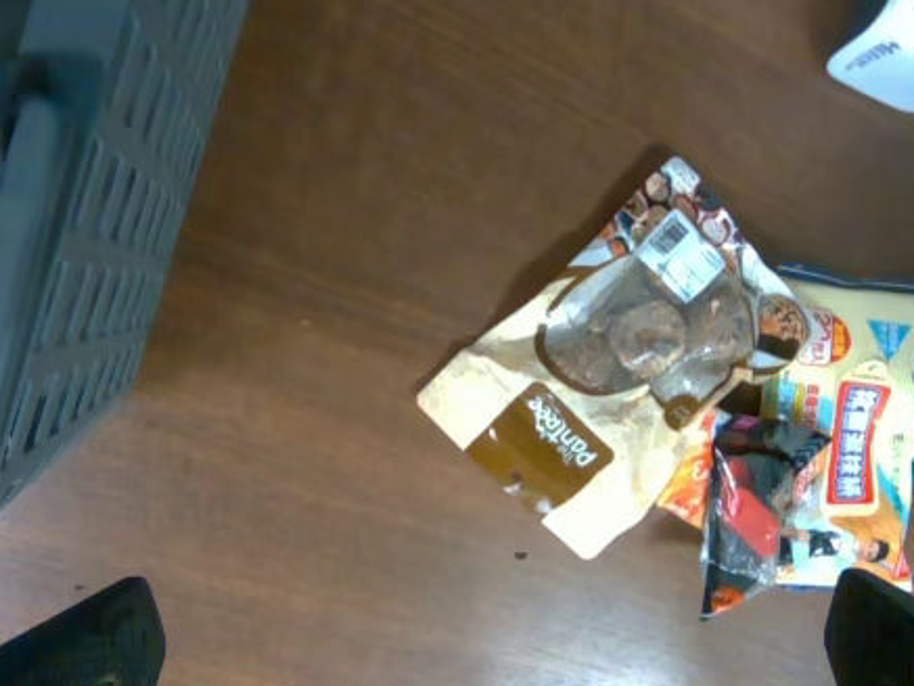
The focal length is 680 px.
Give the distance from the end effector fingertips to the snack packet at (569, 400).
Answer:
~32.6 cm
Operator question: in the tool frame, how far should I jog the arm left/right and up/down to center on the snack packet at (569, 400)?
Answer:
4.2 cm right, 12.8 cm down
